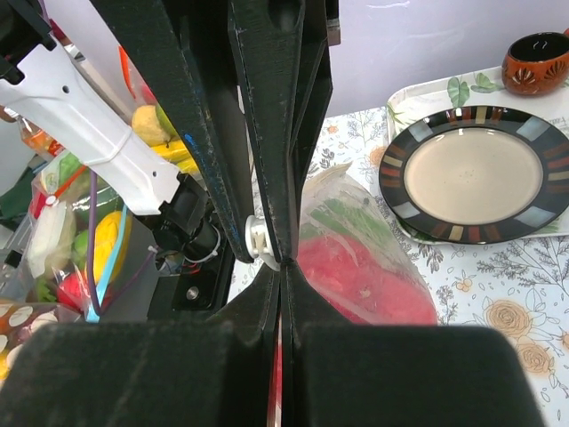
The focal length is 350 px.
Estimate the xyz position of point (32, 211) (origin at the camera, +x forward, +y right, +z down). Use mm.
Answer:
(645, -471, -11)

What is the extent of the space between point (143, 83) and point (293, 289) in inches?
26.12

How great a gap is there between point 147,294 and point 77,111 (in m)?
0.310

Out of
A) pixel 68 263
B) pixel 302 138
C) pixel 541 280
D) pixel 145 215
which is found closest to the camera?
pixel 302 138

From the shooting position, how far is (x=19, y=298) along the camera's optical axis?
0.527 m

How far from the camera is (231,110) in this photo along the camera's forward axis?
12.3 centimetres

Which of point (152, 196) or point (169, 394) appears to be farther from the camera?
point (152, 196)

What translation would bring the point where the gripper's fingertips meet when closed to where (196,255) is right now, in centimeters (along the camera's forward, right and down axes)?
(36.1, -12.7, 3.7)

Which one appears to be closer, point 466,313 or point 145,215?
point 466,313

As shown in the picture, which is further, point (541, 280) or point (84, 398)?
point (541, 280)

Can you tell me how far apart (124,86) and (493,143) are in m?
0.653

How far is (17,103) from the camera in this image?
0.993 ft

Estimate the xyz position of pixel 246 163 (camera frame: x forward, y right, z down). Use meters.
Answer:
(0.134, -0.015, -0.021)

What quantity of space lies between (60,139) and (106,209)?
235mm

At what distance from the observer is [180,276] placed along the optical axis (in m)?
0.534

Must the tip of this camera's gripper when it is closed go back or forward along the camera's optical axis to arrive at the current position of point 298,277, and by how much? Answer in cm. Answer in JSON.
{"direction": "back", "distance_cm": 3.5}

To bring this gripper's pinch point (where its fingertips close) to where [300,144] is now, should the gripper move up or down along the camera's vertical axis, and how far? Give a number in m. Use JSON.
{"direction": "up", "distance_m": 0.048}

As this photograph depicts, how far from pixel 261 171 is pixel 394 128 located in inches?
19.77

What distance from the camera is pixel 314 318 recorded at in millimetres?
80

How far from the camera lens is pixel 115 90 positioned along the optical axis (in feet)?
2.280

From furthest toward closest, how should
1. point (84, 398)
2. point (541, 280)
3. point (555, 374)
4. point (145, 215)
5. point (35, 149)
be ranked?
point (35, 149) > point (145, 215) > point (541, 280) > point (555, 374) > point (84, 398)

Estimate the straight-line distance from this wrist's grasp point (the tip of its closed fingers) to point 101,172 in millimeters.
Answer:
313

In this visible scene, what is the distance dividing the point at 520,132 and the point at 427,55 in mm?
204

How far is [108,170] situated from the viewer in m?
0.376

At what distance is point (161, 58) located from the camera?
9.3 centimetres

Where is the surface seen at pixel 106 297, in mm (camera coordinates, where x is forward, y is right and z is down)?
(475, -244, 110)

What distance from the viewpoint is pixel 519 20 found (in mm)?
502
